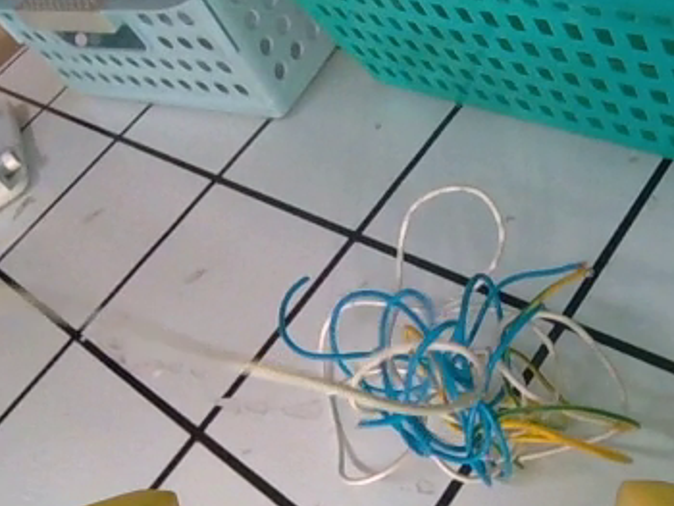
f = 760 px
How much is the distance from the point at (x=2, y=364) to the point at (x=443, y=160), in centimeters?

22.8

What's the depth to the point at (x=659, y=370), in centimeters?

22.6

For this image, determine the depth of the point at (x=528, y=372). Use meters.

0.245

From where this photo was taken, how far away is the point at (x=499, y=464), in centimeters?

22.8

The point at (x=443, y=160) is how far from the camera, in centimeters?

32.1

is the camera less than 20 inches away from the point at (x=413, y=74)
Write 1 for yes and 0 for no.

1

